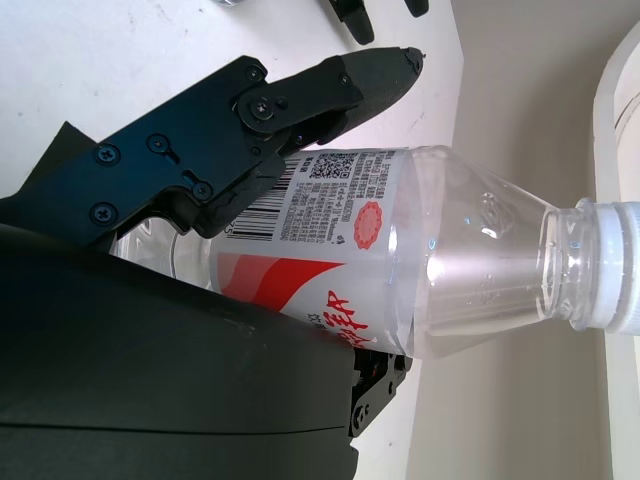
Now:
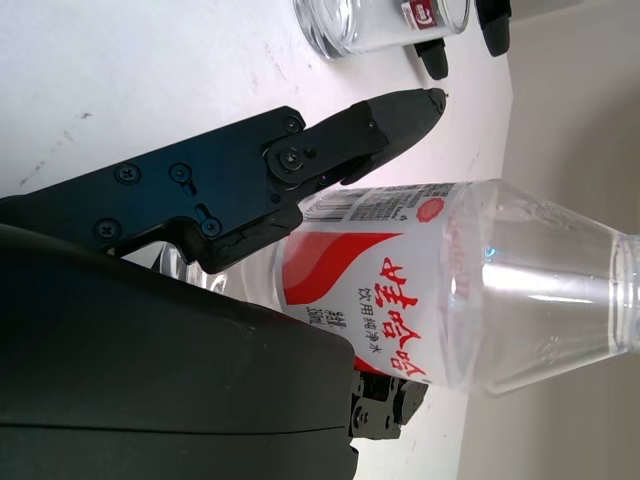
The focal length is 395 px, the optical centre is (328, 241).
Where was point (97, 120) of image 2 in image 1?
out of view
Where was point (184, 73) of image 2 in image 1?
[38, 4]
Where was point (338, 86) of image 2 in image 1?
[238, 32]
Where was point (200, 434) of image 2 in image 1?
on the gripper
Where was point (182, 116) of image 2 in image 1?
[41, 49]
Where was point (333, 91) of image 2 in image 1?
[232, 36]
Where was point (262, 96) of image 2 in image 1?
[143, 36]
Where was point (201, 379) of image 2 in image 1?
on the gripper
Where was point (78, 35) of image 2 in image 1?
out of view
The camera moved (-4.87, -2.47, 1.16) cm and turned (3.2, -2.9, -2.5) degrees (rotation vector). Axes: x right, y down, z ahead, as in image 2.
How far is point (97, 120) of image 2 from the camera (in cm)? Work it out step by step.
In image 1: out of view, so can't triangulate
Estimated depth ≈ 13.5 cm
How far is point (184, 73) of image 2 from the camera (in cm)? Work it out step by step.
In image 1: (38, 4)
Lens distortion: small
Without the rotation = (38, 4) rotated by (-3.2, 2.9, 2.5) degrees = (85, 29)
Shift in x = 85 - 184 = -99 px
Pixels from centre = 85 - 328 = -243 px
Depth = (focal length * move right - pixels from centre * move ahead) / shift = (395 * (-4.87) - (-243) * 1.16) / (-99) = (-1923.65 - (-281.88)) / (-99) = -1641.77 / (-99) = 16.6 cm
